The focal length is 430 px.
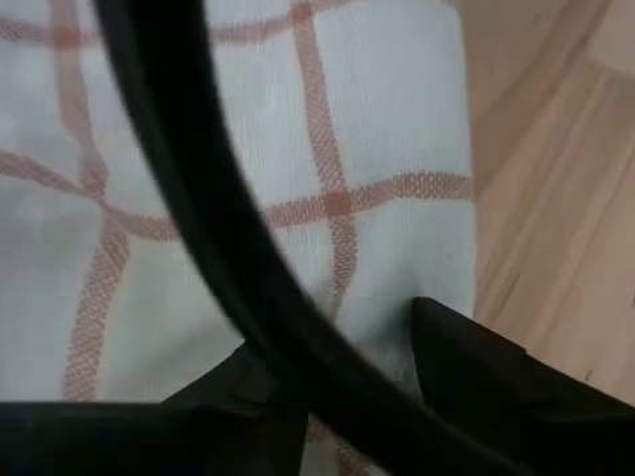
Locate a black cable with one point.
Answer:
(216, 226)

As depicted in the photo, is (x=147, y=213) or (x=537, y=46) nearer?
(x=147, y=213)

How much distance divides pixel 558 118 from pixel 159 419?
15.1 centimetres

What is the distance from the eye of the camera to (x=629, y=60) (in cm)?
14.7

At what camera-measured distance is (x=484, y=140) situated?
13.4 cm

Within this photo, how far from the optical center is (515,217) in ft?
0.435

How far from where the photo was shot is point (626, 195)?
13.6 centimetres

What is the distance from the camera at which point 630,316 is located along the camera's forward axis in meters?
0.127

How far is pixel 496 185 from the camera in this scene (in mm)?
133

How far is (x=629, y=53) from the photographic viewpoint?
14.8 centimetres

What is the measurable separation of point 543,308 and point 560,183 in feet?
0.133

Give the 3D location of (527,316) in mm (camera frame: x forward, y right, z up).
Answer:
(126, 62, -23)

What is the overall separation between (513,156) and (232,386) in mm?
116

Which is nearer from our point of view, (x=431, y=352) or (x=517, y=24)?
(x=431, y=352)

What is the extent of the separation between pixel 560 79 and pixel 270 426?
14.6 cm

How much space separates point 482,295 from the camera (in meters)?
0.125

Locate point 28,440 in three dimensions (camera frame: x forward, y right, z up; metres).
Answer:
(0.035, -0.024, -0.017)

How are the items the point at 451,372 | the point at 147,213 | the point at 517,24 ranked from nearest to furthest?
the point at 451,372 < the point at 147,213 < the point at 517,24
